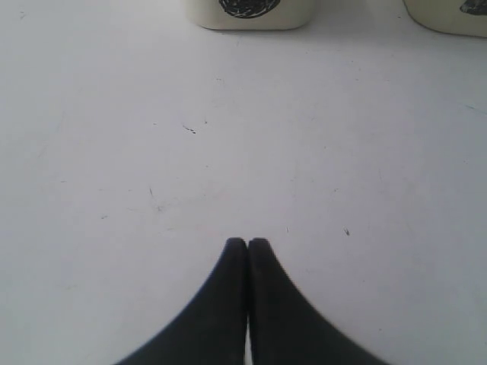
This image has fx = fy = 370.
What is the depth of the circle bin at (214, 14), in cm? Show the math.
Physical span ~ 14.1 cm
Edge pixels: (187, 14), (311, 14)
Apparent span = 311 - 187 = 124 px
Distance = focal length * physical span / apparent span = 370 * 14.1 / 124 = 42.1 cm
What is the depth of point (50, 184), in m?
0.263
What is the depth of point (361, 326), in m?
0.211
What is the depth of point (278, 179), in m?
0.281
